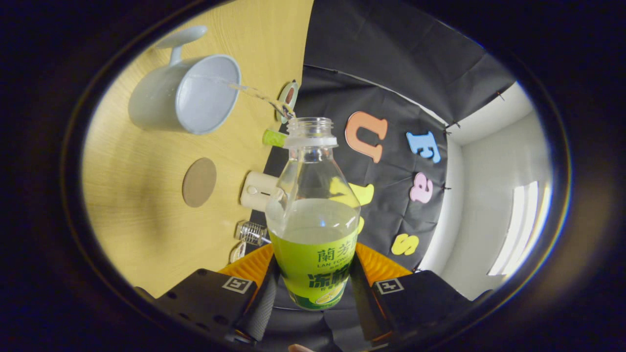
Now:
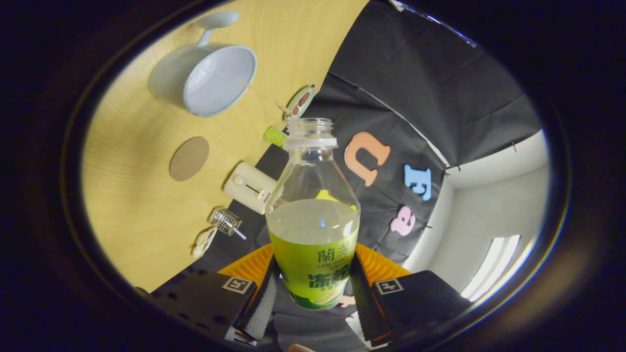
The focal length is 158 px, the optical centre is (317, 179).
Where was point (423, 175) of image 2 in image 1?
[427, 139]
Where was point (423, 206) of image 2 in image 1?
[436, 169]
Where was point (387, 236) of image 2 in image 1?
[410, 207]
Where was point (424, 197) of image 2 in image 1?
[434, 160]
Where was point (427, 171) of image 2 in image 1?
[429, 134]
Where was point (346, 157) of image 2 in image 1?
[347, 139]
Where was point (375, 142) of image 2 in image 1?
[371, 118]
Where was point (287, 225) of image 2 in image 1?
moved
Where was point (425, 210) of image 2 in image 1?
[439, 173]
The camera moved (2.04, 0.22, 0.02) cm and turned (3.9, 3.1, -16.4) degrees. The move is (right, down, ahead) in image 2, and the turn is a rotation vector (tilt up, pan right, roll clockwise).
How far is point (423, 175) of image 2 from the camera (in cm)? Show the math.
Match in image 1: (427, 139)
Lens distortion: too large to triangulate
Depth ≈ 103.3 cm
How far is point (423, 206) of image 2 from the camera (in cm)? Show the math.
Match in image 1: (436, 169)
Lens distortion: too large to triangulate
Depth ≈ 105.0 cm
